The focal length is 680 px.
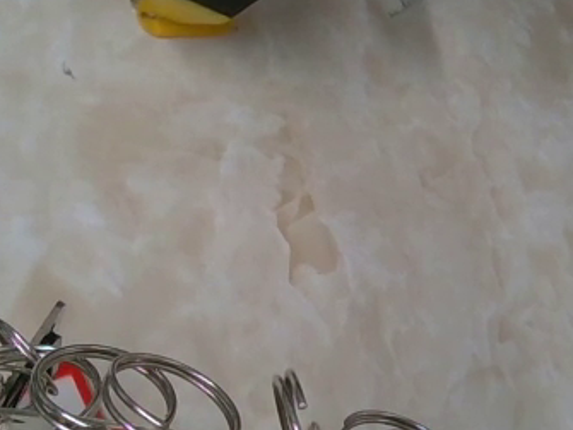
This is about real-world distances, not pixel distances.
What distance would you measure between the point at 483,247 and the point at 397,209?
0.051m

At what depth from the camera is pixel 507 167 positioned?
0.373m

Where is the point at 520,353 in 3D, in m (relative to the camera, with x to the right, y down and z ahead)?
(0.116, 0.068, 0.323)

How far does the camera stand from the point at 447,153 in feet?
1.181

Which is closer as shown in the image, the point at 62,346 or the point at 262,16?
the point at 62,346

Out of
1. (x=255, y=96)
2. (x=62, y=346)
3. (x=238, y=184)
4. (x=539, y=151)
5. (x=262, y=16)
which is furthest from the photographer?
(x=539, y=151)

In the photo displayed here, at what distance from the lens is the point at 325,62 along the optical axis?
35.6 cm

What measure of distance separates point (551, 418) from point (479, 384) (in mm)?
42

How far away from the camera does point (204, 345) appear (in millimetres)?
270

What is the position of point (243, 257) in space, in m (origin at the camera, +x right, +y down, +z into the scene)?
(-0.018, 0.019, 0.293)

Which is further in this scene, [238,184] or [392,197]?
[392,197]

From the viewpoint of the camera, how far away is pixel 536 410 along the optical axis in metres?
0.313

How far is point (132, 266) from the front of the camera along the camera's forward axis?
273 mm

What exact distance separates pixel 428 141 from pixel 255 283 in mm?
132

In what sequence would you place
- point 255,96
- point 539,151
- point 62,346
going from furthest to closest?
point 539,151
point 255,96
point 62,346

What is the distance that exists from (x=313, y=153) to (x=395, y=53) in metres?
0.091

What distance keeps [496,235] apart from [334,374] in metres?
0.125

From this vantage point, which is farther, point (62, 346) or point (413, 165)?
point (413, 165)

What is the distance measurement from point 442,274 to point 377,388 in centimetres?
7.0

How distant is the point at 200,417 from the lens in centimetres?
25.8

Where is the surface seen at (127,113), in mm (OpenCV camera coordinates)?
(-69, -44, 302)

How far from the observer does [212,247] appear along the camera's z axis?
0.289 m

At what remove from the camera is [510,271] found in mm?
343
